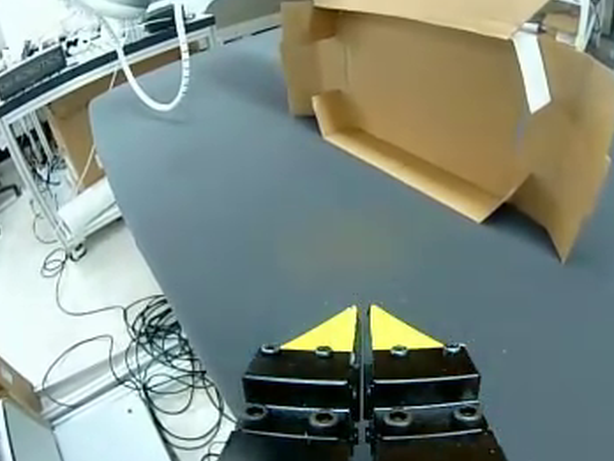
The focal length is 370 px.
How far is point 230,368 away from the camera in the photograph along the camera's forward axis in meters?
0.202

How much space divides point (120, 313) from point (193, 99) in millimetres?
937

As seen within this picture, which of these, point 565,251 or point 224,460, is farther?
point 565,251

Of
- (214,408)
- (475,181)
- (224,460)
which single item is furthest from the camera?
(214,408)

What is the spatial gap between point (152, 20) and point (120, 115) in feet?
3.190

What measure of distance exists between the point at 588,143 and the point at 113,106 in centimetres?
66.0

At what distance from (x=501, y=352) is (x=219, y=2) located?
1.867 m

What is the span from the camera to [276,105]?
45.7 centimetres

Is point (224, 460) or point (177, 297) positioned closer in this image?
point (224, 460)

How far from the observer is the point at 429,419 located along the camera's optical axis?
0.230 ft

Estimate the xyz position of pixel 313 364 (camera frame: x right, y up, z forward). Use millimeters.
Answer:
(1, -33, 89)

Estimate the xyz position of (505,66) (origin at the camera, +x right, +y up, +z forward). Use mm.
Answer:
(134, 111, 209)

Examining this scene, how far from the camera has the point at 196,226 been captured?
29.7cm

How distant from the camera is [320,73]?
0.378 metres

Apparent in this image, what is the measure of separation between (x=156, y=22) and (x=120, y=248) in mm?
905

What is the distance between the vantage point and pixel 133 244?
4.613ft

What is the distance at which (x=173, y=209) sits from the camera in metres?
0.320

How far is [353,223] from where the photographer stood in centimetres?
27.7

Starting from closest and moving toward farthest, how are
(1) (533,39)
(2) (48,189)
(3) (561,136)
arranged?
(1) (533,39), (3) (561,136), (2) (48,189)

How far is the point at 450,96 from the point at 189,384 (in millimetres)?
981

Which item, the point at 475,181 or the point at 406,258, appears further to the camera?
the point at 475,181

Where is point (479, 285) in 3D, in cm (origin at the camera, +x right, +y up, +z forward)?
(10.7, -3.7, 21.7)

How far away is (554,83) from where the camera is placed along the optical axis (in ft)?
0.607
